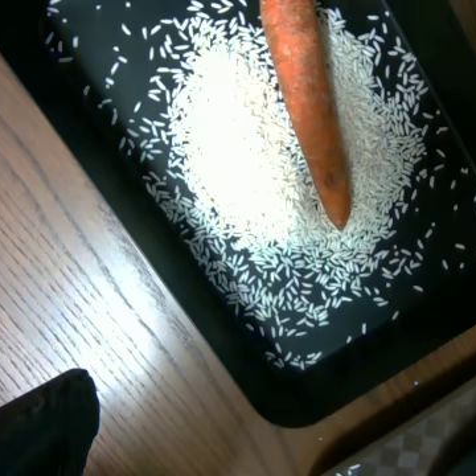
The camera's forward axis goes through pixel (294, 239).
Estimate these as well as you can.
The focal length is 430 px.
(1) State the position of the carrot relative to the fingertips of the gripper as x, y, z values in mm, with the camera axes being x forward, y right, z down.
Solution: (109, -2, -137)
